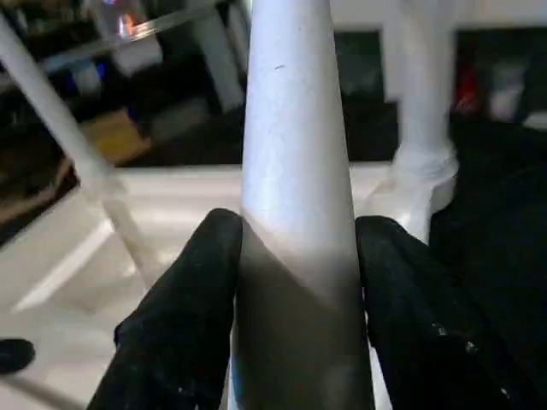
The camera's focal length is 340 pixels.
What's the distance to the spot at pixel (286, 260) from the camera position (inches)? Digits only. -> 4
Depth reading at the spot at pixel (326, 272) (inches)? Digits only. -> 3
Depth of the spot at pixel (297, 308) from the viewer (inches)? Digits only. -> 3
How far into the scene is the spot at pixel (278, 249), counting from the camera (inches)? Digits only. -> 4
what depth is the tapered leg located at (294, 154) at
Report lengths in inches. Digits only. -> 4
How far away does the spot at pixel (287, 336) sit from the point where this was shot (inches)? Digits only. -> 3
Compute the depth of the spot at pixel (304, 271) in camera coordinates. Report lengths in inches. Digits only. -> 3
What is the Euclidean distance between the tapered leg located at (294, 154) and the spot at pixel (297, 308) (inches)? Digits only. -> 2
